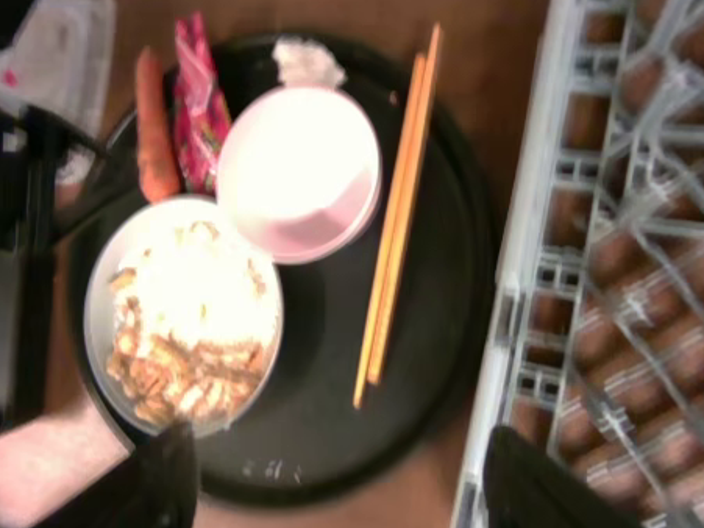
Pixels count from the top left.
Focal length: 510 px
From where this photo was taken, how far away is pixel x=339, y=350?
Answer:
Close to 37 centimeters.
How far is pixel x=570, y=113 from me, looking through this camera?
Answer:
33 centimeters from the camera.
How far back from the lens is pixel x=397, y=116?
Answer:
37 centimeters from the camera.
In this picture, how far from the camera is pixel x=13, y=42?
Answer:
About 23 centimeters.
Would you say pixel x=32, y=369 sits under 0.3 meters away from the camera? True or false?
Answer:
False
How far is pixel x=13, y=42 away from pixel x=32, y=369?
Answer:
Best guess: 32 centimeters.
